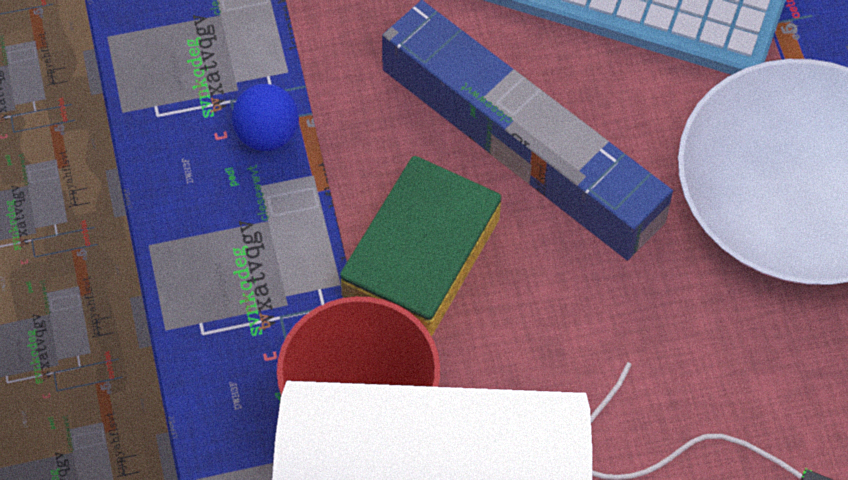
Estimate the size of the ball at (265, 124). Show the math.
Physical span ≈ 4.2 cm
Edge pixels: (265, 84), (265, 150)
Apparent span = 150 − 84 = 66 px
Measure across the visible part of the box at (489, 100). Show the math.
Physical span ≈ 21.4 cm
Edge pixels: (393, 25), (656, 230)
Apparent span = √((656 − 393)² + (230 − 25)²) = 333 px
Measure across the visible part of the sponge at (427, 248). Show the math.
Physical span ≈ 6.7 cm
Edge pixels: (374, 218), (468, 272)
Apparent span = √((468 − 374)² + (272 − 218)²) = 108 px
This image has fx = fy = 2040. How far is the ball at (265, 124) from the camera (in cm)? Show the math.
Distance = focal length × physical span ÷ apparent span = 2040 × 4.2 ÷ 66 = 129.8 cm
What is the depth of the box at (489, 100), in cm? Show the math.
Distance = focal length × physical span ÷ apparent span = 2040 × 21.4 ÷ 333 = 131.1 cm
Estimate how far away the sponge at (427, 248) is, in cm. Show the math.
Distance = focal length × physical span ÷ apparent span = 2040 × 6.7 ÷ 108 = 126.6 cm
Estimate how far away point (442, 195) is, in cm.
126.6
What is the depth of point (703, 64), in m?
1.346
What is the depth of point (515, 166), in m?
1.301
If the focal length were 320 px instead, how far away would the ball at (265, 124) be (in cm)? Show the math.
Distance = focal length × physical span ÷ apparent span = 320 × 4.2 ÷ 66 = 20.4 cm
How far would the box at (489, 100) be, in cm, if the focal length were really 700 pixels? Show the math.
Distance = focal length × physical span ÷ apparent span = 700 × 21.4 ÷ 333 = 45.0 cm
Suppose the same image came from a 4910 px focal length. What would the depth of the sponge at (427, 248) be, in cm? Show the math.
Distance = focal length × physical span ÷ apparent span = 4910 × 6.7 ÷ 108 = 304.6 cm
